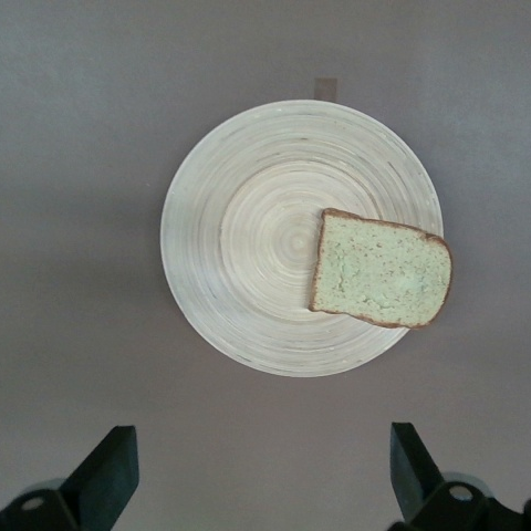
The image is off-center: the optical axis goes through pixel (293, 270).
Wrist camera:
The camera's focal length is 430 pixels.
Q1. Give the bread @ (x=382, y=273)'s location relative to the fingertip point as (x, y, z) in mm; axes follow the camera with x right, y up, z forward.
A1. (104, 59, 288)

